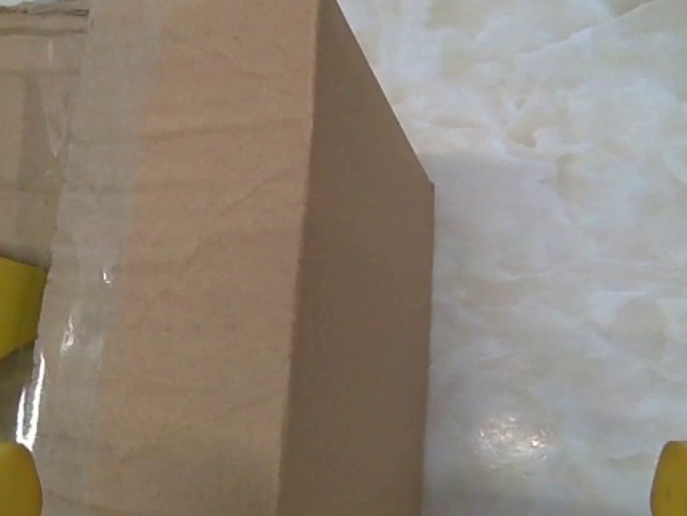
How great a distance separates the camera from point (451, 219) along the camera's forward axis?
0.957ft

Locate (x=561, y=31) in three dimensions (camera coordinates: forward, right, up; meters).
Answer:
(0.296, 0.104, 0.109)

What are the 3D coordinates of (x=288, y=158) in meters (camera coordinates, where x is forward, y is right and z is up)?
(0.135, -0.012, 0.021)

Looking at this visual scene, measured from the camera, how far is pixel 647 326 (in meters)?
0.255

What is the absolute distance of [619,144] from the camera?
0.903 feet

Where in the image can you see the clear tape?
(95, 166)

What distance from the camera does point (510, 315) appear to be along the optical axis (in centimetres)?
27.3

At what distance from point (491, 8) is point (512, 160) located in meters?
0.083

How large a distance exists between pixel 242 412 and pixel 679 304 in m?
0.202

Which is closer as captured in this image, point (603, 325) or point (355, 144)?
point (355, 144)

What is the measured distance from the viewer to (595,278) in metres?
0.265

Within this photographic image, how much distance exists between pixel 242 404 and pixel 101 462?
0.033 m

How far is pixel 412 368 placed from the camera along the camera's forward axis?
0.802 ft

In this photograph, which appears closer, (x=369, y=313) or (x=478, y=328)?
(x=369, y=313)

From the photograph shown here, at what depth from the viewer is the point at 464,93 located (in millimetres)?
304

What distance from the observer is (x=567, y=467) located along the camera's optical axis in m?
0.251

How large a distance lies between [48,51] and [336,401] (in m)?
0.120

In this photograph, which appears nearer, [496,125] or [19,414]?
[19,414]
